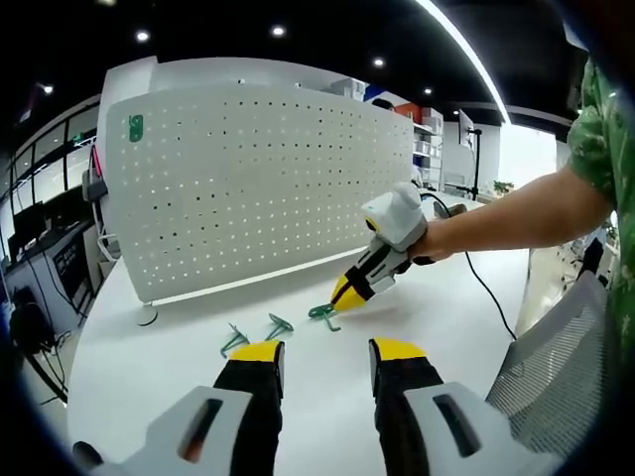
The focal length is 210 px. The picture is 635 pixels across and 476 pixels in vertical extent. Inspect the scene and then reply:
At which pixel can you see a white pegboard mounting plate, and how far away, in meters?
(257,178), 0.337 meters

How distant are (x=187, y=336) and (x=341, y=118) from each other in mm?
487

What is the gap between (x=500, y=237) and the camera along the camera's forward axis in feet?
0.673

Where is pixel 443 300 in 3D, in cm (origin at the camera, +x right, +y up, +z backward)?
(22.5, -10.9, -33.6)

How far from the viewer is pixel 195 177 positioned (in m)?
0.277

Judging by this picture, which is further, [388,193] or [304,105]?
[304,105]

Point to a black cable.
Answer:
(486, 288)

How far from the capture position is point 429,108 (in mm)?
3778

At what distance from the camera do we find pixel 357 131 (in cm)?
41.1

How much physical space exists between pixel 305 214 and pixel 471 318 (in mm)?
375

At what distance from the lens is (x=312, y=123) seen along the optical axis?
1.154 ft

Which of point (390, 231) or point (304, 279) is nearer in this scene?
point (390, 231)

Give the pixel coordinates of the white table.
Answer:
(148, 376)

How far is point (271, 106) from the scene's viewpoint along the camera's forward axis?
300mm

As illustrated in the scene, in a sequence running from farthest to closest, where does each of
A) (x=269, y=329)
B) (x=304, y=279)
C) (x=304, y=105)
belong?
(x=304, y=279)
(x=304, y=105)
(x=269, y=329)

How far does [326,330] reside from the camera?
0.940ft

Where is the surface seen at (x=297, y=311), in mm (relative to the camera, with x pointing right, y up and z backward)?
(-41, -112, -324)

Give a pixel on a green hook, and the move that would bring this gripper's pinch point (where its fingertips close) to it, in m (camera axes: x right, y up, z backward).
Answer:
(323, 312), offset (0.004, -0.059, -0.190)

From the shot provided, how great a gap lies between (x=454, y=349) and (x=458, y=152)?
5745 millimetres

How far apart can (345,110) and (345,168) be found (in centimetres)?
12.9

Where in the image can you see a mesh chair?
(546, 367)

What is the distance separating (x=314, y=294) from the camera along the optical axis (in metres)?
0.370
